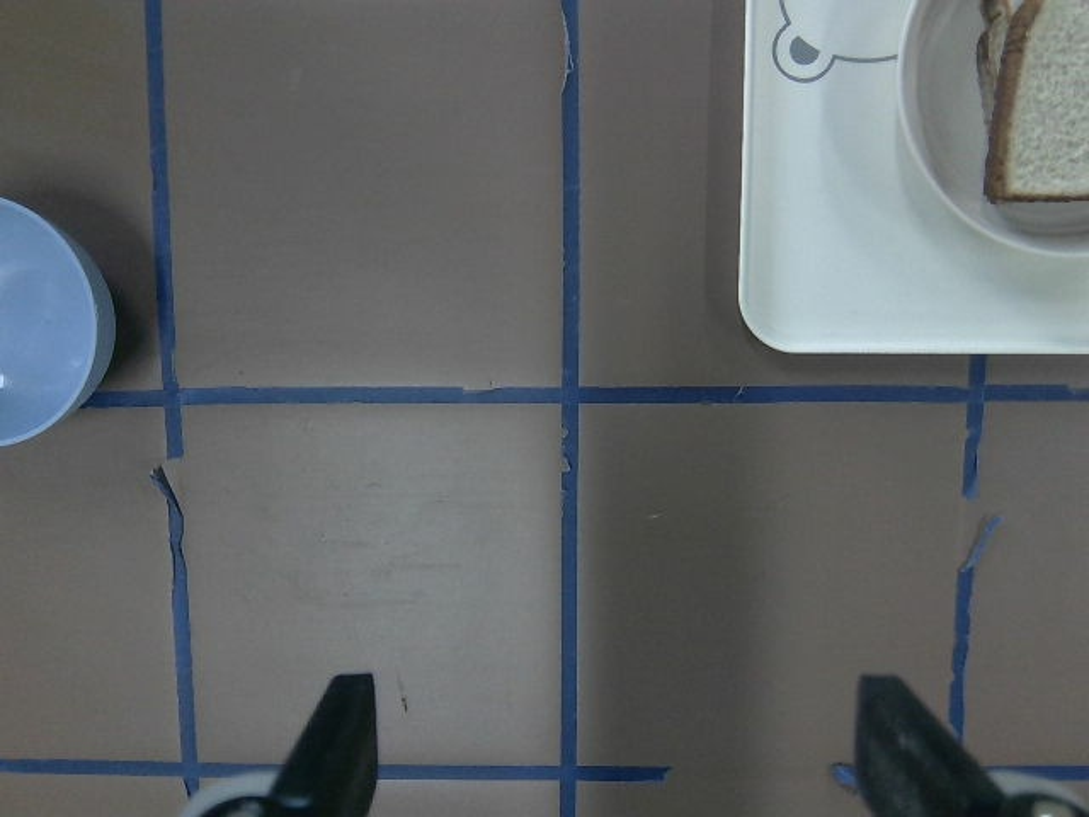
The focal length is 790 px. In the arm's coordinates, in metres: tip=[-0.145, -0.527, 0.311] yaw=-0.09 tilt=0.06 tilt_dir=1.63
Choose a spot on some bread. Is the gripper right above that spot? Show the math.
Bread: pixel (1038, 145)
Where the gripper would land: (578, 476)
Error right in the picture: about 0.248 m
Error up in the picture: about 0.180 m
Picture right, in the arm's axes = (cos(yaw), sin(yaw)) = (cos(-0.09), sin(-0.09)) = (0.996, -0.090)
Picture up, in the arm's axes = (-sin(yaw), cos(yaw)) = (0.090, 0.996)
Move = error right * picture right + error up * picture up = 0.248 * (0.996, -0.090) + 0.180 * (0.090, 0.996) = (0.263, 0.157) m
Target = tip + move = (-0.145, -0.527) + (0.263, 0.157) = (0.118, -0.370) m
Distance to move = sqrt(0.263^2 + 0.157^2) = 0.306 m
Lined up (within 0.02 m)? 0.306 >= 0.02, so no
